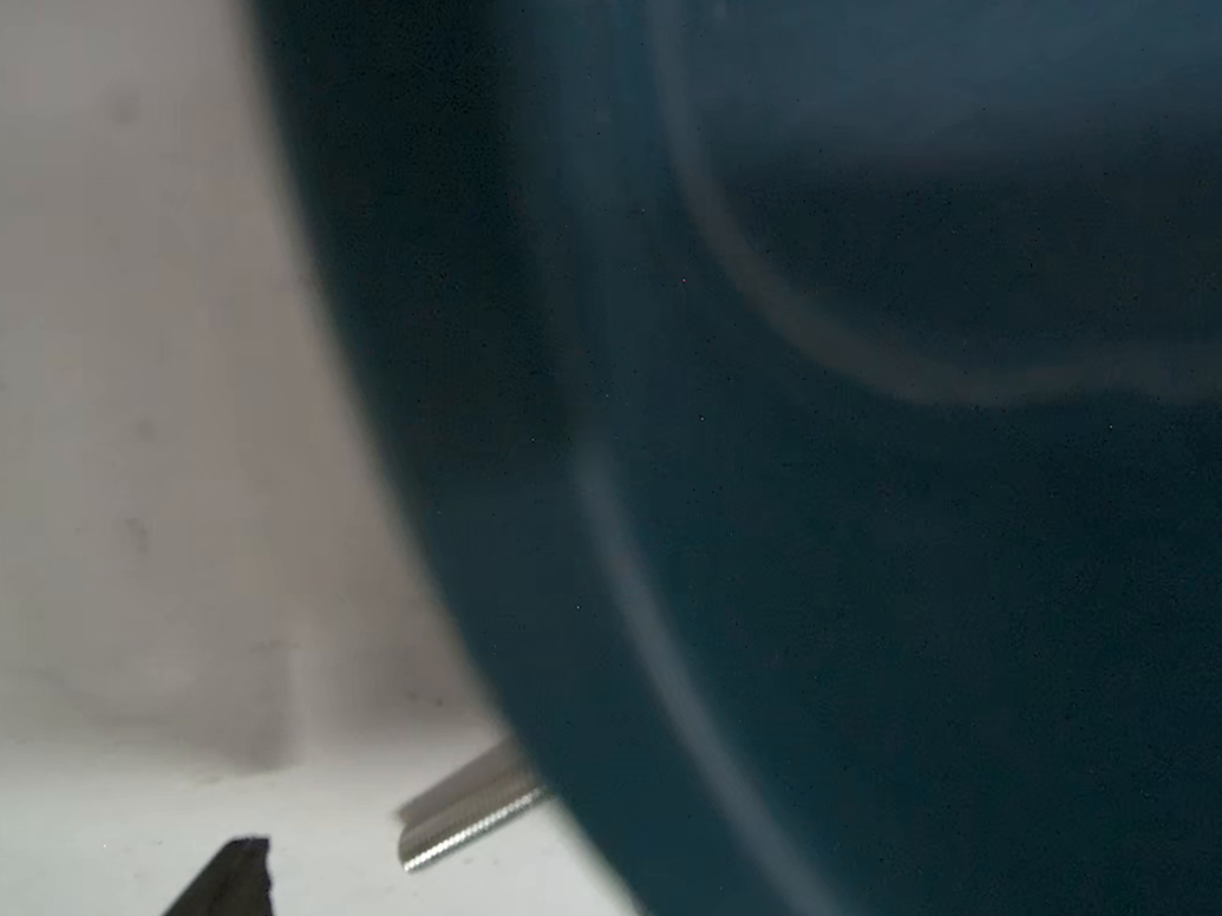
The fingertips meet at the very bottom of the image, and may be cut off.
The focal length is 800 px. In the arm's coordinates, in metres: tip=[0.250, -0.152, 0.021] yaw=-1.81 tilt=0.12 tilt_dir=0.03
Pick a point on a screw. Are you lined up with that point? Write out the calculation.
Screw: pixel (464, 824)
Going straight down, the gripper lands at: (527, 786)
Offset right in the picture ~ -0.009 m
Offset up in the picture ~ -0.007 m
Picture right, in the arm's axes = (cos(yaw), sin(yaw)) = (cos(-1.81), sin(-1.81)) = (-0.237, -0.972)
Picture up, in the arm's axes = (-sin(yaw), cos(yaw)) = (0.972, -0.237)
Move = offset right * picture right + offset up * picture up = -0.009 * (-0.237, -0.972) + (-0.007) * (0.972, -0.237) = (-0.005, 0.010) m
Target = tip + move = (0.250, -0.152) + (-0.005, 0.010) = (0.245, -0.142) m
Length of the move = sqrt((-0.005)**2 + 0.010**2) = 0.011 m
Lined up (within 0.02 m)? 0.011 < 0.02, so yes
